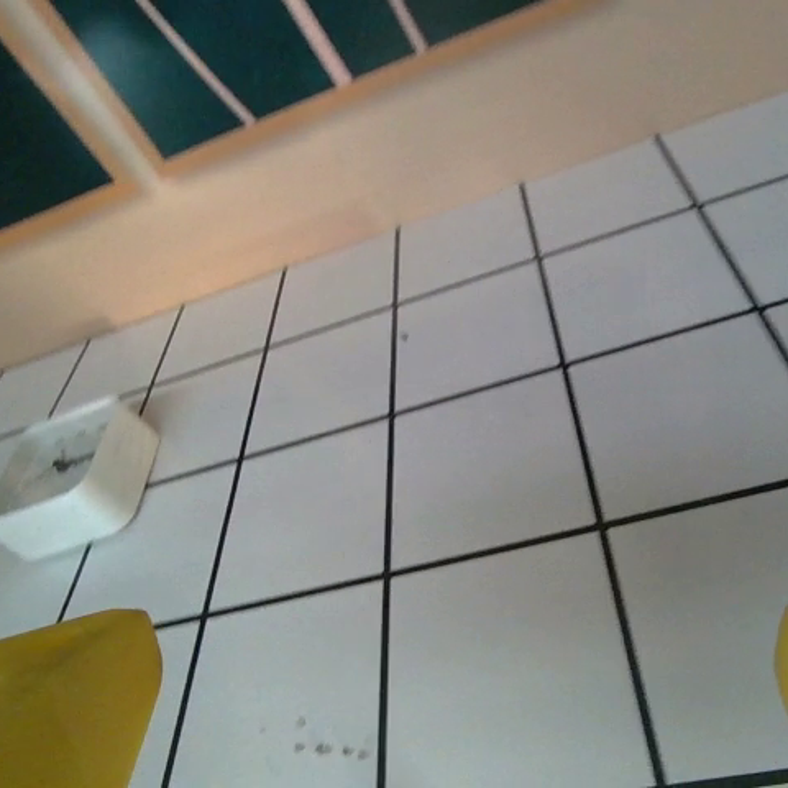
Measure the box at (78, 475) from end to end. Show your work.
True size: about 11.0 cm
Edge pixels: (28, 560), (122, 402)
Size in the image = sqrt((122 - 28)^2 + (560 - 402)^2) = 184 px
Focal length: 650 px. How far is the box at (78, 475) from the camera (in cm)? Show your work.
Depth = focal length * true size / size in the image = 650 * 11.0 / 184 = 38.9 cm
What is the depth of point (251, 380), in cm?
44.3
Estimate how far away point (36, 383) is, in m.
0.56
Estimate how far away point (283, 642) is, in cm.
29.5
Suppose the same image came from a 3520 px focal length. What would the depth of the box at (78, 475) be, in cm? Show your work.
Depth = focal length * true size / size in the image = 3520 * 11.0 / 184 = 210.4 cm
